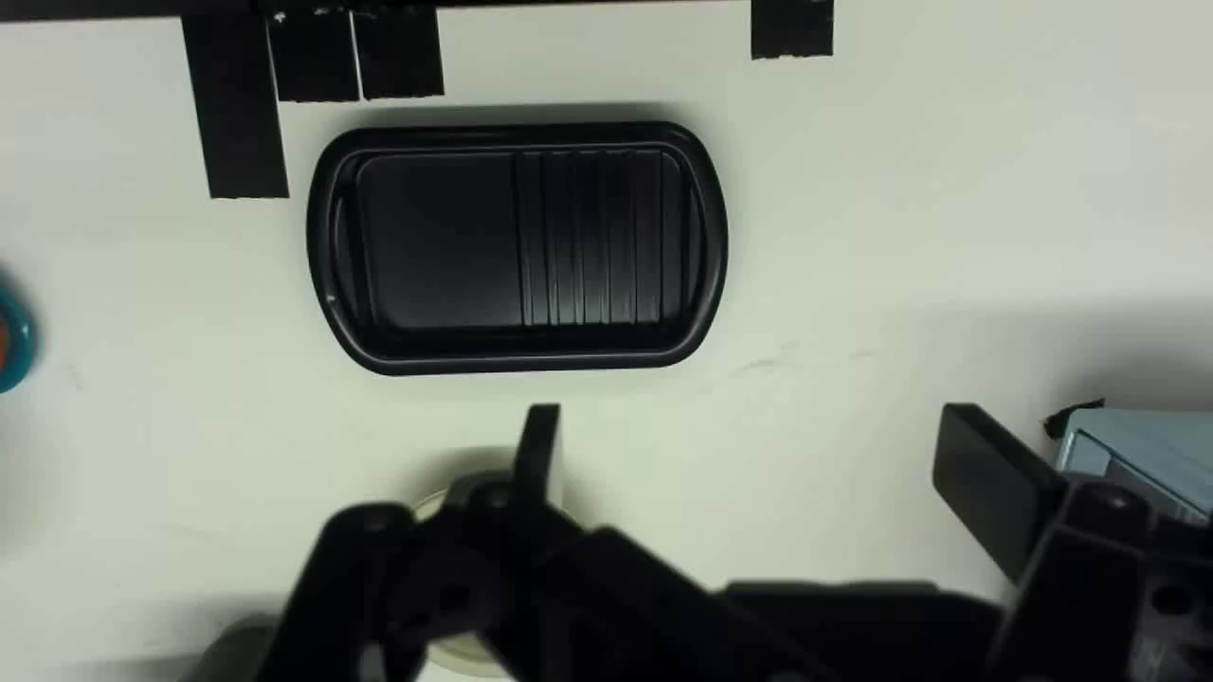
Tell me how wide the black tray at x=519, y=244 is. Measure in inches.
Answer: About 6 inches
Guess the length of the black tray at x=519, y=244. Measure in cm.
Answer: About 25 centimeters
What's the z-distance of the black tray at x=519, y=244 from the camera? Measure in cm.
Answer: About 44 centimeters
